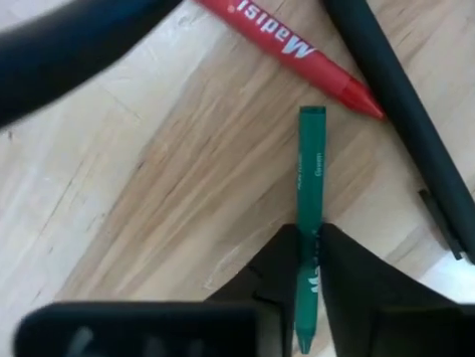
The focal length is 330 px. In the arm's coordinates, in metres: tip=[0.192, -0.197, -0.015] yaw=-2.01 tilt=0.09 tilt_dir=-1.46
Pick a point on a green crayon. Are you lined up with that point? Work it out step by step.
Green crayon: at (307, 191)
Where the gripper would land: (310, 241)
Error right in the picture: about -0.003 m
Error up in the picture: about 0.021 m
Picture right, in the arm's axes = (cos(yaw), sin(yaw)) = (cos(-2.01), sin(-2.01)) = (-0.425, -0.905)
Picture up, in the arm's axes = (-sin(yaw), cos(yaw)) = (0.905, -0.425)
Move = error right * picture right + error up * picture up = -0.003 * (-0.425, -0.905) + 0.021 * (0.905, -0.425) = (0.020, -0.006) m
Target = tip + move = (0.192, -0.197) + (0.020, -0.006) = (0.212, -0.203) m
Length of the move = sqrt(0.020^2 + (-0.006)^2) = 0.021 m
Lined up (within 0.02 m)? 0.021 >= 0.02, so no
